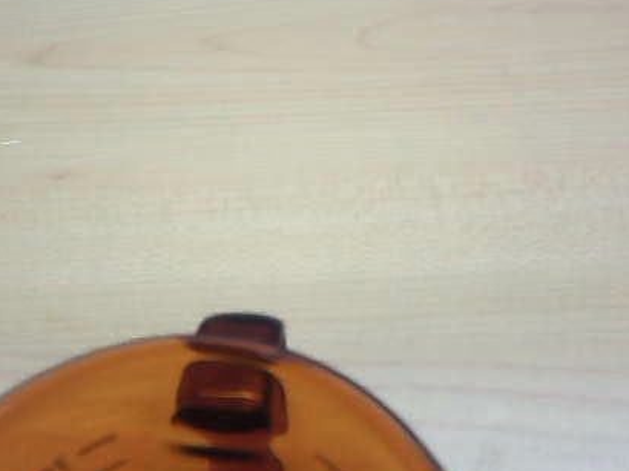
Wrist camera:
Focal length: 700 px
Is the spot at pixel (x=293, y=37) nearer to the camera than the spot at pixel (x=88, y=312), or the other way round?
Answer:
Between the spot at pixel (x=88, y=312) and the spot at pixel (x=293, y=37), the one that comes first in depth is the spot at pixel (x=88, y=312).
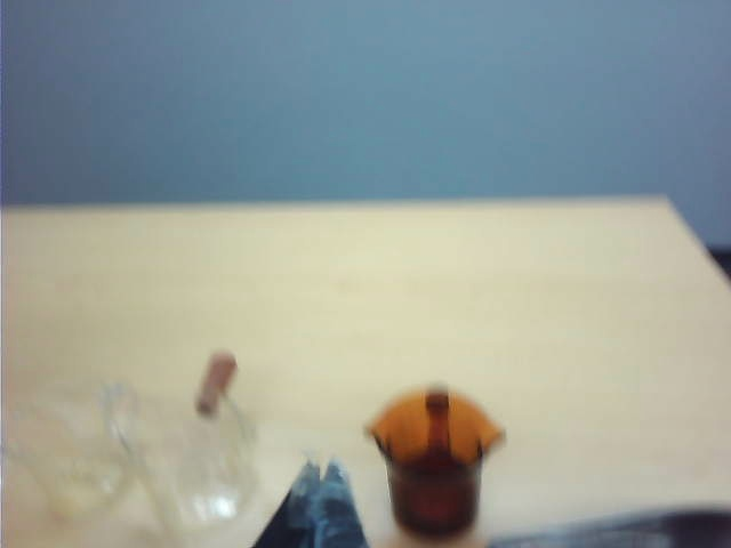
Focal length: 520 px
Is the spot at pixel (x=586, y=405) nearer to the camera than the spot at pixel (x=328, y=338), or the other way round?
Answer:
Between the spot at pixel (x=328, y=338) and the spot at pixel (x=586, y=405), the one that comes first in depth is the spot at pixel (x=586, y=405).
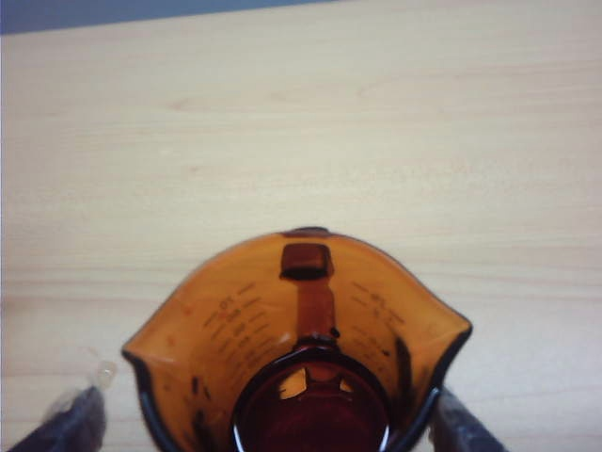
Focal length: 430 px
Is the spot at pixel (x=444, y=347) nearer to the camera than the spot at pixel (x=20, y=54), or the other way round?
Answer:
Between the spot at pixel (x=20, y=54) and the spot at pixel (x=444, y=347), the one that comes first in depth is the spot at pixel (x=444, y=347).
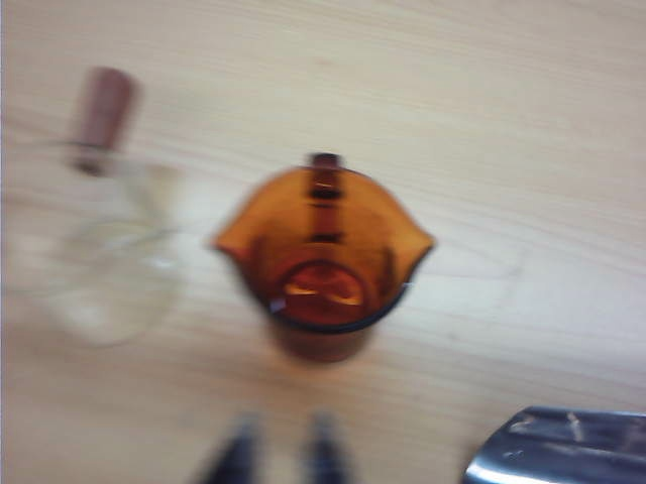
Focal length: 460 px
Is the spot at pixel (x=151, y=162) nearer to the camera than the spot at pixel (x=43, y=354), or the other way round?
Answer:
Between the spot at pixel (x=43, y=354) and the spot at pixel (x=151, y=162), the one that comes first in depth is the spot at pixel (x=43, y=354).
